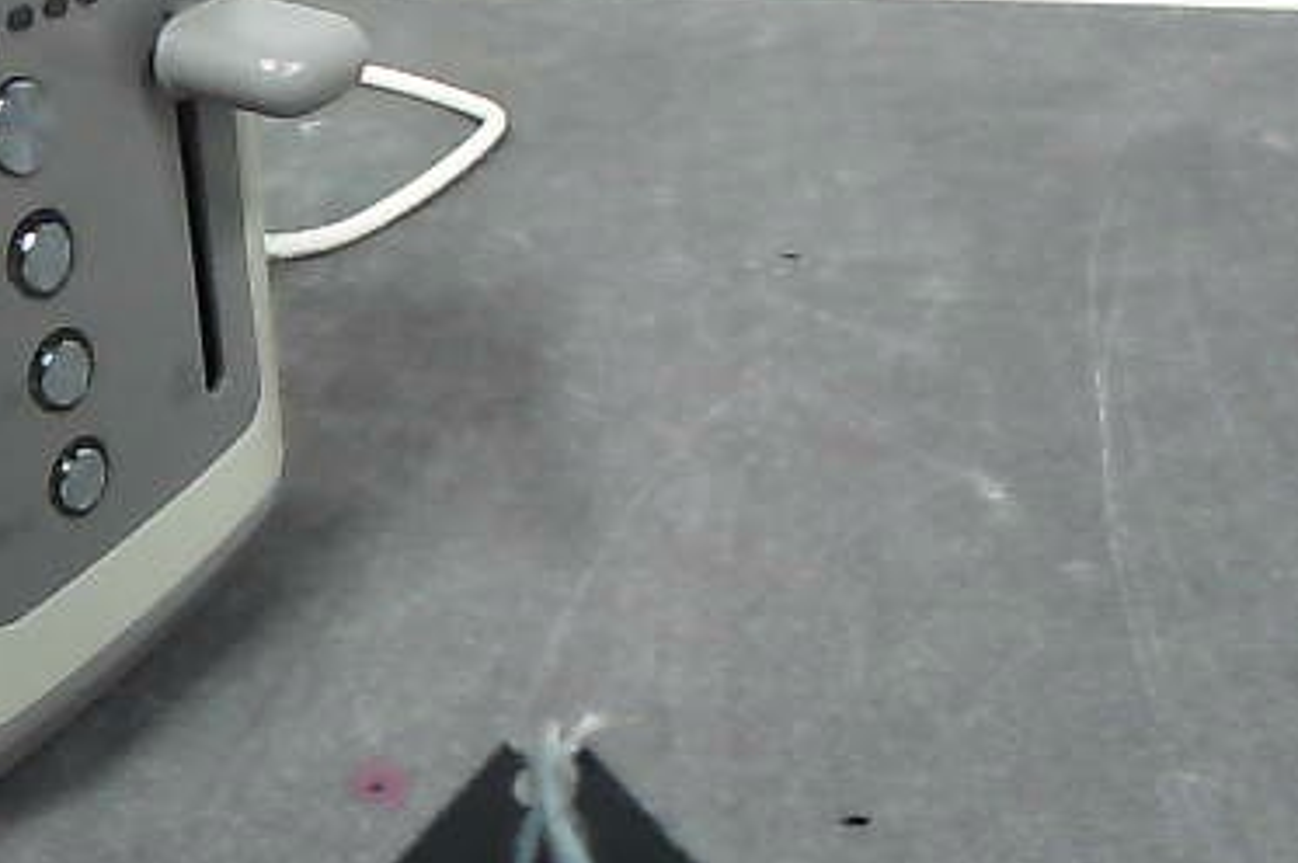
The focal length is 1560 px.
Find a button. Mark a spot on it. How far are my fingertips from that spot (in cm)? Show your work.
Where the fingertips would meet: at (568, 774), depth ≈ 13.4 cm
Button: at (22, 120), depth ≈ 23.7 cm
Forward = object depth − fingertip depth = 23.7 − 13.4 = 10.3 cm
Right of the fingertips ≈ -8.2 cm
Down from the fingertips ≈ -7.9 cm
Total distance = √(forward² + right² + down²) = √(10.3² + (-8.2)² + (-7.9)²) = 15.4 cm
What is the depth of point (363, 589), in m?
0.351
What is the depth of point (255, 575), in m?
0.354
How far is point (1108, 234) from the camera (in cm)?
52.2
